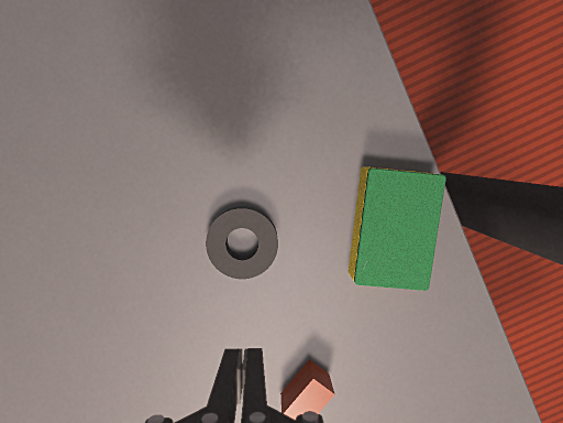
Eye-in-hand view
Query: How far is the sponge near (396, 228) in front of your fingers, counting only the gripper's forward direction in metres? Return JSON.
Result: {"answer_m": 0.218}
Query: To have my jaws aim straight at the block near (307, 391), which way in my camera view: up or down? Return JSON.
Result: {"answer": "down"}
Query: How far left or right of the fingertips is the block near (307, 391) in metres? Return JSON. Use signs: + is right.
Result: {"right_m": 0.048}
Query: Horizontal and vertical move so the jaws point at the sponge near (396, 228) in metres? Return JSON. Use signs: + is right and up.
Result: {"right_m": 0.130, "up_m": 0.012}
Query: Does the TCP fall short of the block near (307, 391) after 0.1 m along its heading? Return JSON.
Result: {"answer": true}
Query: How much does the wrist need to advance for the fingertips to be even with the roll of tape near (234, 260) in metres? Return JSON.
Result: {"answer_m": 0.235}
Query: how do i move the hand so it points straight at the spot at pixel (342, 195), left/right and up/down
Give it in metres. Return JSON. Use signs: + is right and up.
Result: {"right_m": 0.086, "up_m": 0.039}
